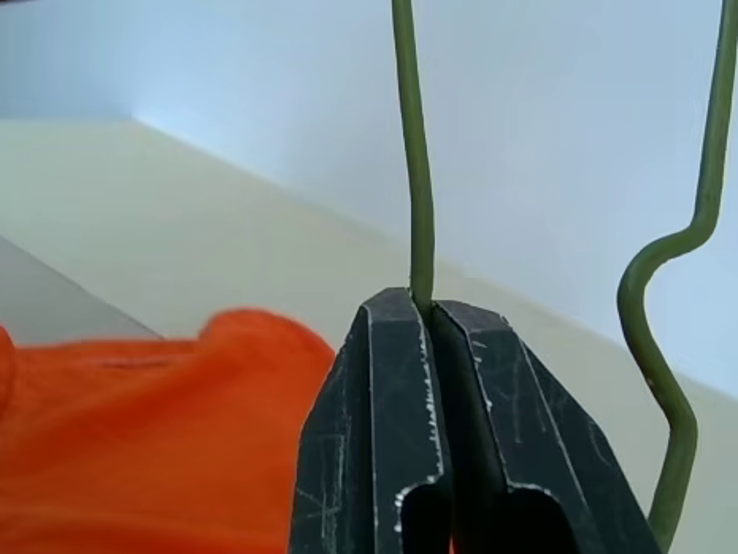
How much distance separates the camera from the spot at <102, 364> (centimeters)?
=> 34.3 cm.
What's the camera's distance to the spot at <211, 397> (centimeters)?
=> 34.5 cm.
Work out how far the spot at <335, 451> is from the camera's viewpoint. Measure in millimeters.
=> 63 mm.
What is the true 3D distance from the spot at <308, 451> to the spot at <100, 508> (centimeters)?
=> 23.7 cm.
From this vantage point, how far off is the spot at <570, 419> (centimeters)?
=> 6.7 cm.
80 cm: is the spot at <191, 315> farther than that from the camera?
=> Nope.
